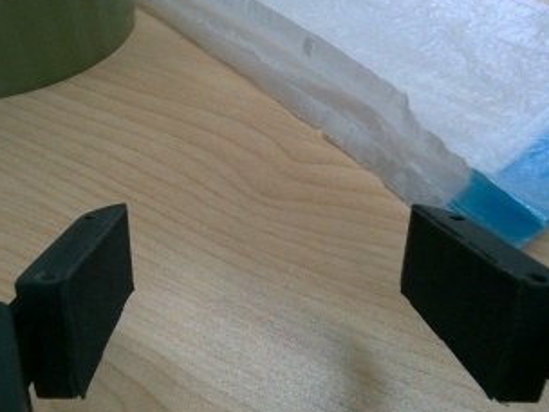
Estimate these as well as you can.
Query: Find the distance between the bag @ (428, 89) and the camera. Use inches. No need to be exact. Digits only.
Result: 9
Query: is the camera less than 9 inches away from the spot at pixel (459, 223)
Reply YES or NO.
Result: YES.
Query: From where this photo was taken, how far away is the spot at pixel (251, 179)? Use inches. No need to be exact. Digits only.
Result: 7
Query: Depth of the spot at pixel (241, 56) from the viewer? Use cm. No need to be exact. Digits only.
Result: 22
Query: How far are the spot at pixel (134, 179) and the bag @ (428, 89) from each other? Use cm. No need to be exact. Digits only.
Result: 16
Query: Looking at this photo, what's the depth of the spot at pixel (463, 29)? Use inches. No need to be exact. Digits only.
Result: 10
